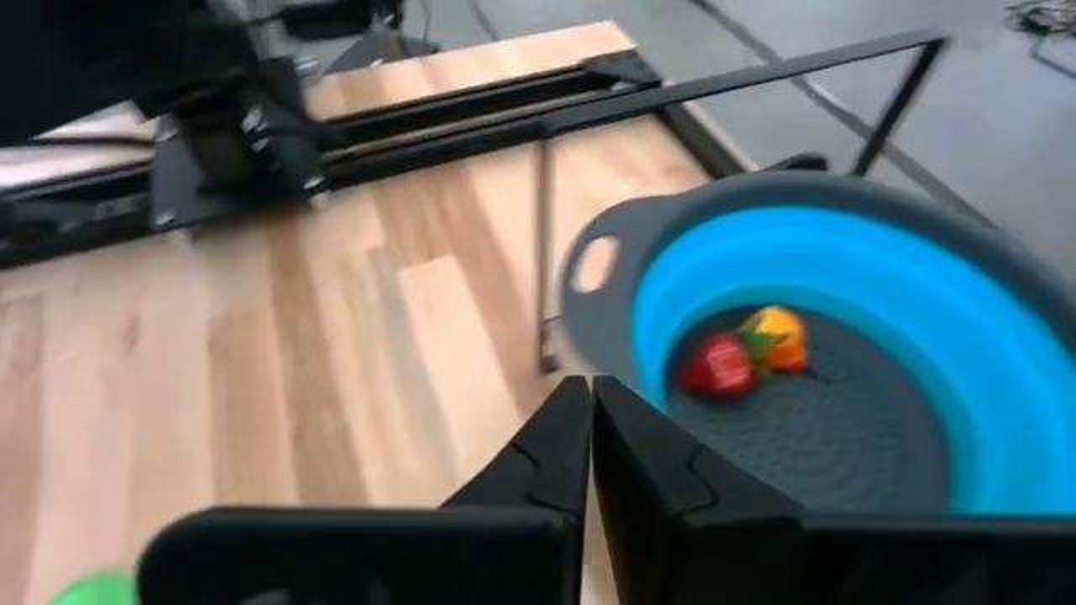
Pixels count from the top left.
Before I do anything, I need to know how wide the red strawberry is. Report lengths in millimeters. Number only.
30
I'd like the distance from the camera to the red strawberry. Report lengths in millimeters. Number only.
268
